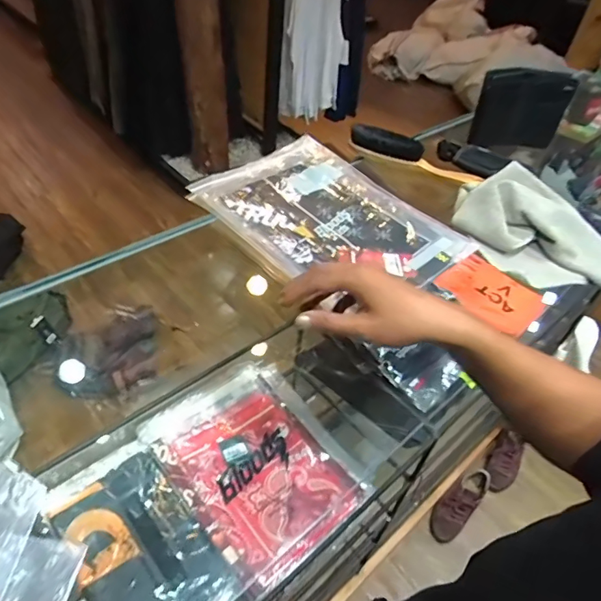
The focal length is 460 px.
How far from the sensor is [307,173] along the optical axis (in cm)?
71.1

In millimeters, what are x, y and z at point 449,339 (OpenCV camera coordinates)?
(134, 36, 419)

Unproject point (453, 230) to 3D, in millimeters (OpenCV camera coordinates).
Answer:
(210, -96, 635)

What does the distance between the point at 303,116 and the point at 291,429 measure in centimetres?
231.3

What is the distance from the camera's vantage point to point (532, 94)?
30.48 inches

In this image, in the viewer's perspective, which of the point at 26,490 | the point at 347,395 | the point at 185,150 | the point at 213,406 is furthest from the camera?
the point at 185,150

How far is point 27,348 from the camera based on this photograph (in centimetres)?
167.5

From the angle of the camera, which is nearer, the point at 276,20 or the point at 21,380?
the point at 21,380

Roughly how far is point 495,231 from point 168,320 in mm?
1519

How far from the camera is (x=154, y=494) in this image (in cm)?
75.3

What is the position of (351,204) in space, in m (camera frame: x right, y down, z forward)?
(0.074, -0.138, 0.668)

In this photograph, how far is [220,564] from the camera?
682 mm

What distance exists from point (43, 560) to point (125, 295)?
71.08 inches

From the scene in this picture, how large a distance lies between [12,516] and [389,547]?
51.51 inches

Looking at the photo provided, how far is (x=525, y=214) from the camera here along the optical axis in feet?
2.088

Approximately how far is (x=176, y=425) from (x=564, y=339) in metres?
1.143

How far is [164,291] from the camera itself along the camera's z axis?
2.101m

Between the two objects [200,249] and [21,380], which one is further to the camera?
[200,249]

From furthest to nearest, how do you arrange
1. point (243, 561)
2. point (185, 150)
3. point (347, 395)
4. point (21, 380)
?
1. point (185, 150)
2. point (21, 380)
3. point (347, 395)
4. point (243, 561)

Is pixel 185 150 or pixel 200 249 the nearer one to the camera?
pixel 200 249

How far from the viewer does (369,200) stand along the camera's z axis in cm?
67.9

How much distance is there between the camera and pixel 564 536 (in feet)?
0.994

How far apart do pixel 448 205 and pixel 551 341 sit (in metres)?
0.838
